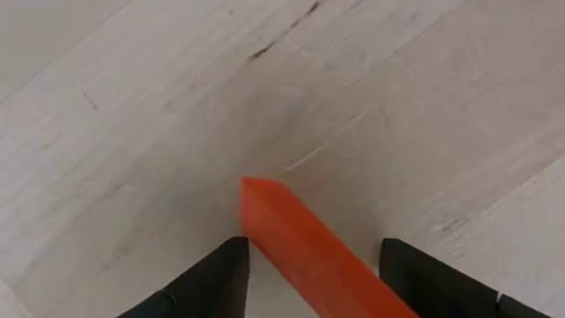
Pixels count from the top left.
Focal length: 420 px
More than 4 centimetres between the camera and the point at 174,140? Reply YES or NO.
YES
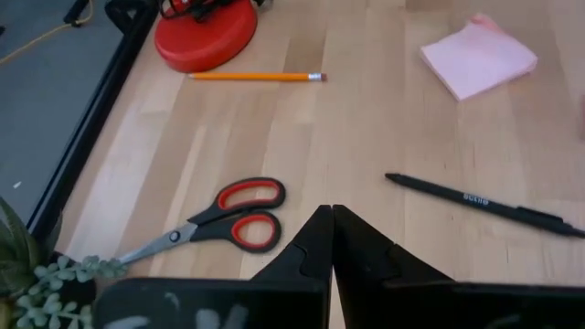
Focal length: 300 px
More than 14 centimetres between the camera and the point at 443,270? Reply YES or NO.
YES
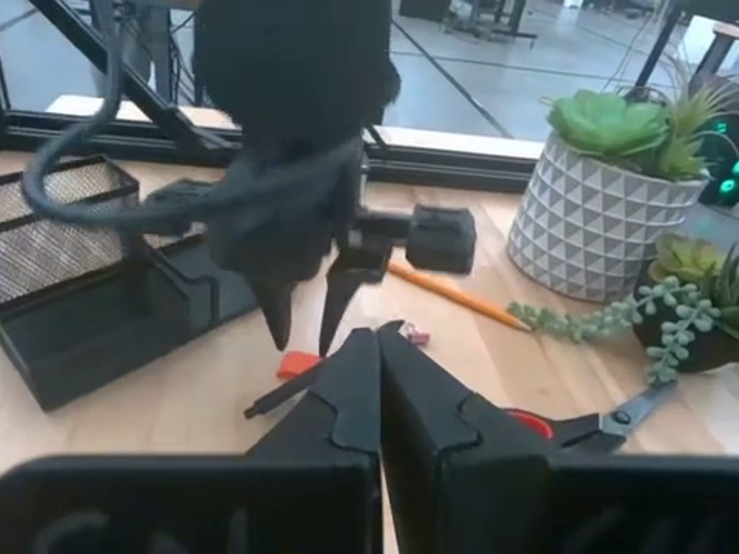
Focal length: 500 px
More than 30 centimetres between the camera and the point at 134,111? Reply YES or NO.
YES
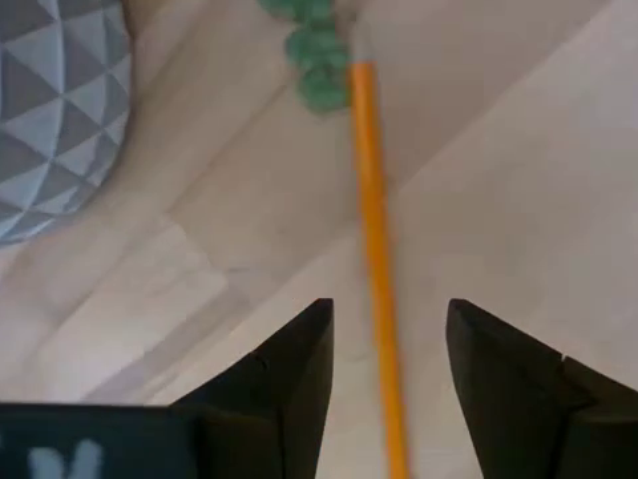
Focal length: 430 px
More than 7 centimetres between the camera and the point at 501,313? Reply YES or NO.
YES
